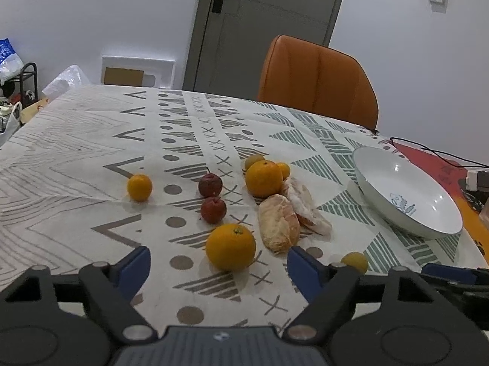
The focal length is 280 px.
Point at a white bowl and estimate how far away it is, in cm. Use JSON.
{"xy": [395, 186], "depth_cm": 40.0}
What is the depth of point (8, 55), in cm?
124.7
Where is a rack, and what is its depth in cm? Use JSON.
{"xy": [29, 71], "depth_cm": 140.1}
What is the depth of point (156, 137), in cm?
36.1
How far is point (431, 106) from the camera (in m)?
0.893
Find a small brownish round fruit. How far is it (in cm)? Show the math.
Pixel: (213, 208)
Endpoints: (203, 219), (222, 200)
Size in pixels = √((222 − 203)² + (219 − 200)²) = 27 px
Real size ≈ 2.5 cm
Depth = focal length × real size ÷ size in pixels = 280 × 2.5 ÷ 27 = 25.9 cm
